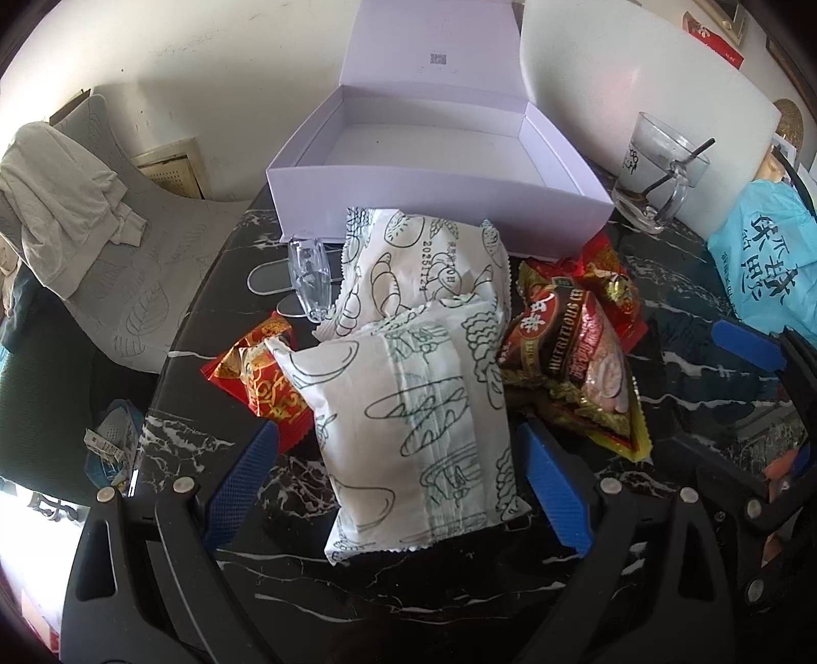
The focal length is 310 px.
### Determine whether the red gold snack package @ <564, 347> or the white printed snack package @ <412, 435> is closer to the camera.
The white printed snack package

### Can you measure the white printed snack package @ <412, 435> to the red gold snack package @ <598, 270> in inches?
6.1 inches

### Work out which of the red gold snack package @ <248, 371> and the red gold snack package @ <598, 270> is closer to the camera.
The red gold snack package @ <248, 371>

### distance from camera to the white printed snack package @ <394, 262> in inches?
5.6 inches

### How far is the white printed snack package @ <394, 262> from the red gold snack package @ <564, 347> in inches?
3.4 inches

